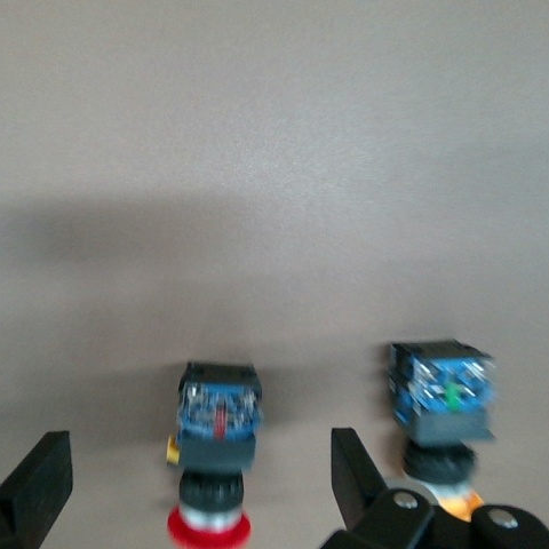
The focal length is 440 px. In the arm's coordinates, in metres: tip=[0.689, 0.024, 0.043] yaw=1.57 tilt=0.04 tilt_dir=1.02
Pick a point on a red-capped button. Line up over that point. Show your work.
Red-capped button: pixel (216, 440)
Going straight down, the gripper lands at: (202, 414)
Offset right in the image ≈ 0.006 m
Offset up in the image ≈ -0.012 m
Image right, in the arm's axes = (cos(yaw), sin(yaw)) = (cos(1.57), sin(1.57)) = (0.001, 1.000)
Image up, in the arm's axes = (-sin(yaw), cos(yaw)) = (-1.000, 0.001)
Move = offset right × image right + offset up × image up = 0.006 × (0.001, 1.000) + (-0.012) × (-1.000, 0.001) = (0.012, 0.006) m
Goal = tip + move = (0.689, 0.024) + (0.012, 0.006) = (0.701, 0.030) m
Distance to move = √(0.012² + 0.006²) = 0.013 m
Already lined up (within 0.02 m)? 0.013 < 0.02, so yes
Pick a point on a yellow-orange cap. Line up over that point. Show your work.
Yellow-orange cap: pixel (458, 504)
Going straight down, the gripper lands at: (202, 414)
Offset right in the image ≈ 0.114 m
Offset up in the image ≈ -0.048 m
Image right, in the arm's axes = (cos(yaw), sin(yaw)) = (cos(1.57), sin(1.57)) = (0.001, 1.000)
Image up, in the arm's axes = (-sin(yaw), cos(yaw)) = (-1.000, 0.001)
Move = offset right × image right + offset up × image up = 0.114 × (0.001, 1.000) + (-0.048) × (-1.000, 0.001) = (0.048, 0.114) m
Goal = tip + move = (0.689, 0.024) + (0.048, 0.114) = (0.737, 0.138) m
Distance to move = √(0.048² + 0.114²) = 0.124 m
Already lined up (within 0.02 m)? 0.124 ≥ 0.02, so no
